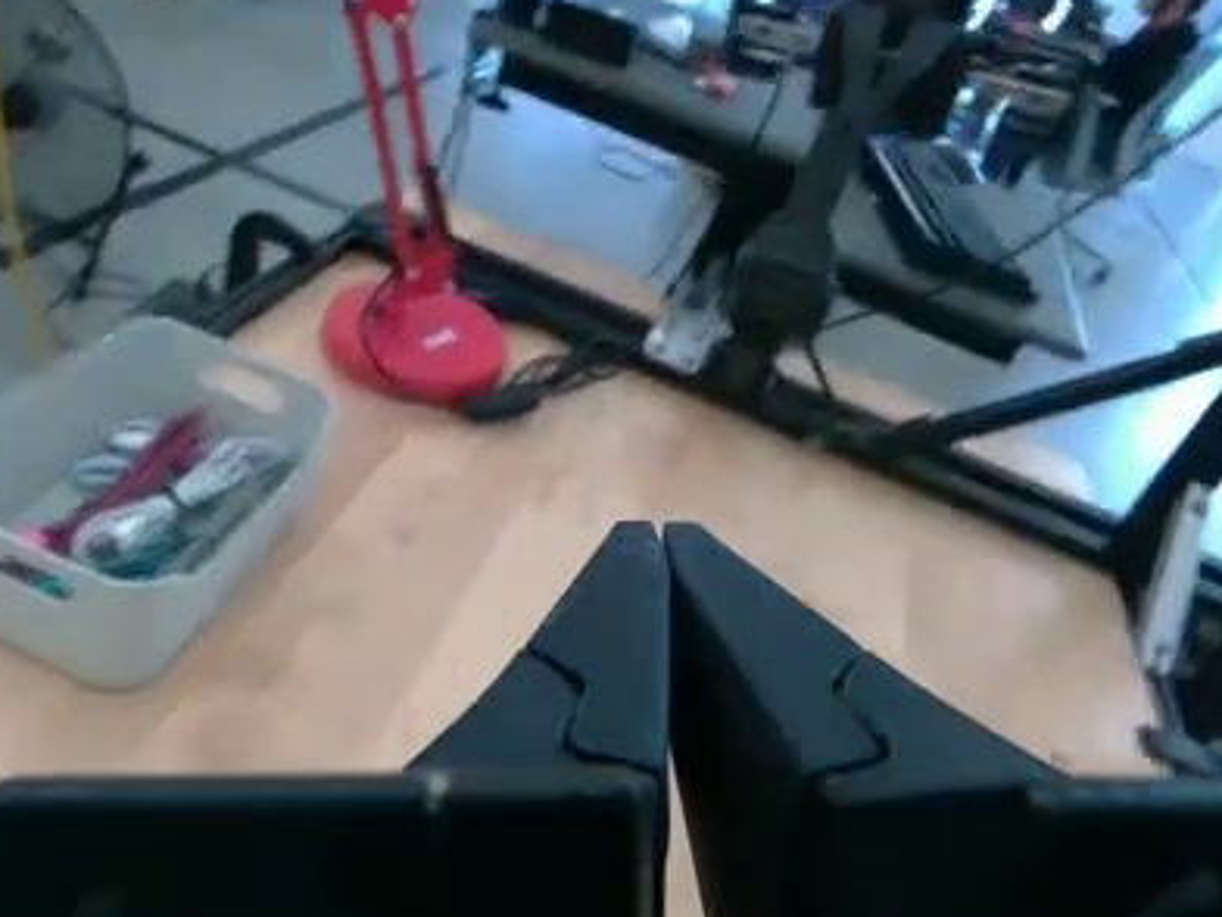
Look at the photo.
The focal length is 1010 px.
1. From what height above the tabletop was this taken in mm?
~439 millimetres
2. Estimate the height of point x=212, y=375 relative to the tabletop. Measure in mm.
~55 millimetres
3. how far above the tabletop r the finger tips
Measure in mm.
~369 millimetres
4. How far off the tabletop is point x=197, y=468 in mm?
~28 millimetres
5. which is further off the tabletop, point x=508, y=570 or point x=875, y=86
point x=875, y=86
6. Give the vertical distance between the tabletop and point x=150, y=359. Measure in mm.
~56 millimetres
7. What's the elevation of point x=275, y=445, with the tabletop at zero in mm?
~37 millimetres
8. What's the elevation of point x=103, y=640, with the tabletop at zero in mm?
~41 millimetres
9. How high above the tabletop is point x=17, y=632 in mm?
~20 millimetres
